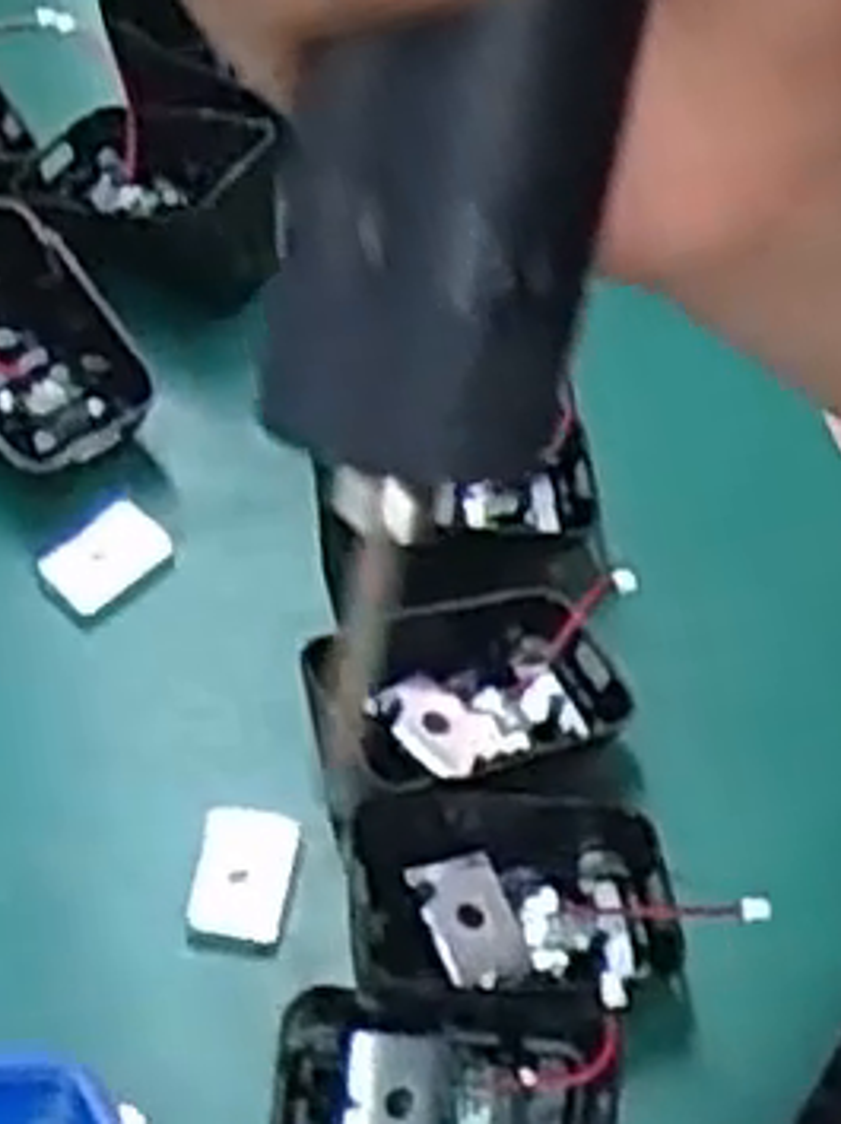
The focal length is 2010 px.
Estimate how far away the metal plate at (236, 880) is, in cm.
44.1
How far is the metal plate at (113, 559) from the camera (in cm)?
48.9
